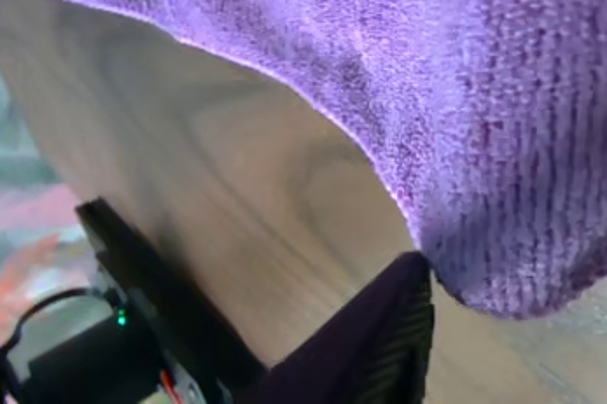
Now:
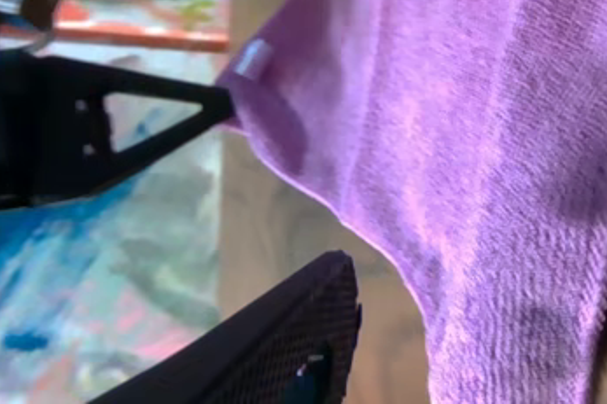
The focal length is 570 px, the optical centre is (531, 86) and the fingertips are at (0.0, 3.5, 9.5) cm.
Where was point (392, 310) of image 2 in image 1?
[289, 137]
